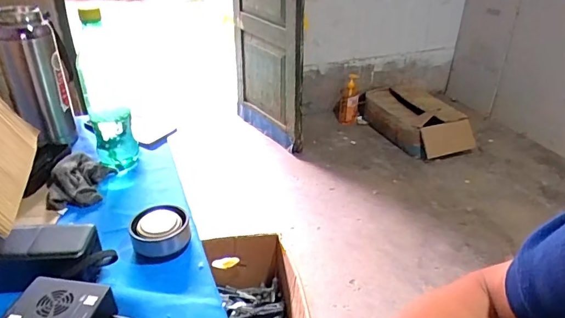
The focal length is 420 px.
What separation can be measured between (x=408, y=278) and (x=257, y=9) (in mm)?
1219

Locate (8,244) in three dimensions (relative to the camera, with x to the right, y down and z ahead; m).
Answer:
(-0.282, 0.088, 0.435)

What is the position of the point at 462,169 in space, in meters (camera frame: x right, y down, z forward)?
(0.742, 0.044, 1.745)

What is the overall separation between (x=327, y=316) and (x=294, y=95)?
888 mm

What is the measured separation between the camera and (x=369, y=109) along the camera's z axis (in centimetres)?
203.7

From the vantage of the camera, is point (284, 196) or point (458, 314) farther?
point (284, 196)

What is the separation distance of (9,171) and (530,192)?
175.2cm

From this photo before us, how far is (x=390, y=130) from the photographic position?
73.67 inches

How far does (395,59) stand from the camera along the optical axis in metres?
2.148

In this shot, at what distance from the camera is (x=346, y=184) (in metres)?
1.658

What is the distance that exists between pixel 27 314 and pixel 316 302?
942mm

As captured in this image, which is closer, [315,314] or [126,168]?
[126,168]

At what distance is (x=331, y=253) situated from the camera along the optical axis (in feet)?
4.475

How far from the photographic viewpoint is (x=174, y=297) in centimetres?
43.6

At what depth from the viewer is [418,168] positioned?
1785 millimetres

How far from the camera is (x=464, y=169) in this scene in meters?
1.746

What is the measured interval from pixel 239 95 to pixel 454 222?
1.246m

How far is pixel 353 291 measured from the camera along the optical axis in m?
1.243

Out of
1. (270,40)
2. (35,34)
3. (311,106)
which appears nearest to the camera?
(35,34)

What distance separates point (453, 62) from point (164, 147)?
1.846 m

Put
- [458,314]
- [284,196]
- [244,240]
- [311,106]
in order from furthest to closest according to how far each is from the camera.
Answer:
1. [311,106]
2. [284,196]
3. [244,240]
4. [458,314]

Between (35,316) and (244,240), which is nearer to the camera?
(35,316)

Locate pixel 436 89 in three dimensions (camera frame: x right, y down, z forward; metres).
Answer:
(0.890, -0.402, 2.447)
